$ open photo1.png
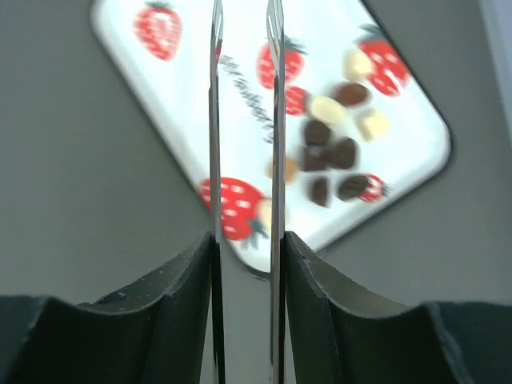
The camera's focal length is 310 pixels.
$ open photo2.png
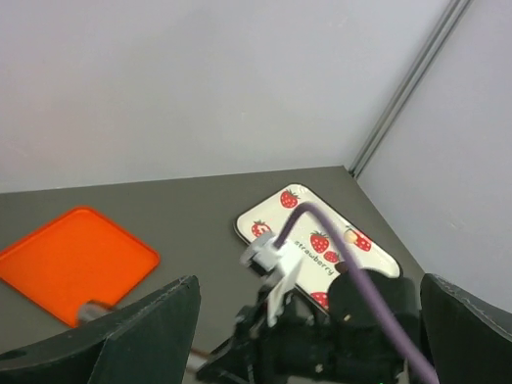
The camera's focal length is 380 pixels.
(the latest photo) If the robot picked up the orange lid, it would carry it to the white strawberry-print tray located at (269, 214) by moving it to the right in the frame.
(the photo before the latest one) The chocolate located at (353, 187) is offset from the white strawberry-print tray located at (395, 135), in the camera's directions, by 2.0 inches left, 2.2 inches down and 0.5 inches back.
